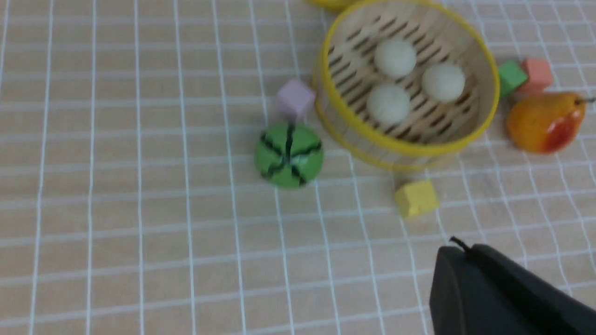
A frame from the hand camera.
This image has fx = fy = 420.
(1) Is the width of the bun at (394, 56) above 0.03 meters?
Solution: yep
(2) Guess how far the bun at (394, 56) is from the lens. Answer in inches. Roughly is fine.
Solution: It's 21 inches away.
